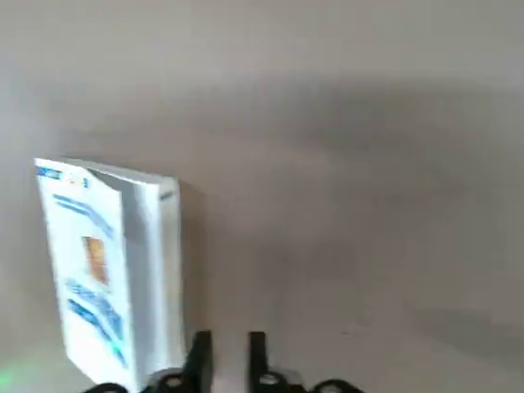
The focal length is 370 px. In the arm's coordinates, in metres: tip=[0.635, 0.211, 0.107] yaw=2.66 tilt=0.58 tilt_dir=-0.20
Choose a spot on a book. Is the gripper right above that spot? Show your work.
Book: pixel (111, 265)
Going straight down, the gripper lands at: (321, 267)
Offset right in the picture ≈ -0.167 m
Offset up in the picture ≈ -0.021 m
Picture right, in the arm's axes = (cos(yaw), sin(yaw)) = (cos(2.66), sin(2.66)) = (-0.886, 0.463)
Picture up, in the arm's axes = (-sin(yaw), cos(yaw)) = (-0.463, -0.886)
Move = offset right · picture right + offset up · picture up = -0.167 · (-0.886, 0.463) + (-0.021) · (-0.463, -0.886) = (0.158, -0.059) m
Goal = tip + move = (0.635, 0.211) + (0.158, -0.059) = (0.793, 0.152) m
Length of the move = √(0.158² + (-0.059)²) = 0.169 m
Lined up (within 0.02 m)? 0.169 ≥ 0.02, so no
